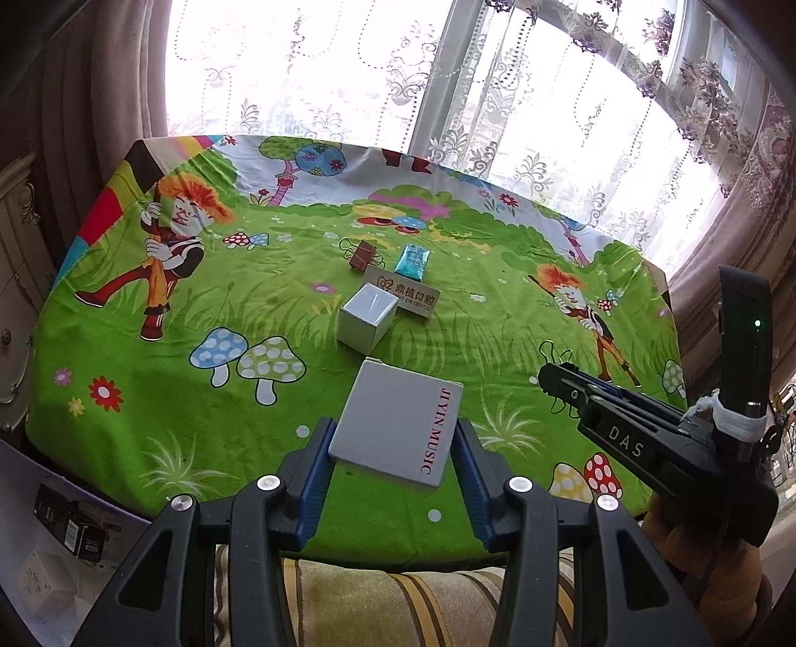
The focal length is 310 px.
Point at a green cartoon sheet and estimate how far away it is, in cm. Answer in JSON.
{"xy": [208, 257], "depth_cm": 31.2}
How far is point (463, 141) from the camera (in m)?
0.535
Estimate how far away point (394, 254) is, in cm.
38.9
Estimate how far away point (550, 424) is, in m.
0.266
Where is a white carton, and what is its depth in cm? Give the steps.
Pixel: (396, 425)
Endpoints: (343, 409), (451, 440)
Size in pixels = √((451 - 343)² + (440 - 409)²) = 112 px
Actual size ≈ 4.0 cm
Depth = focal length · actual size / size in pixels = 310 · 4.0 / 112 = 11.1 cm
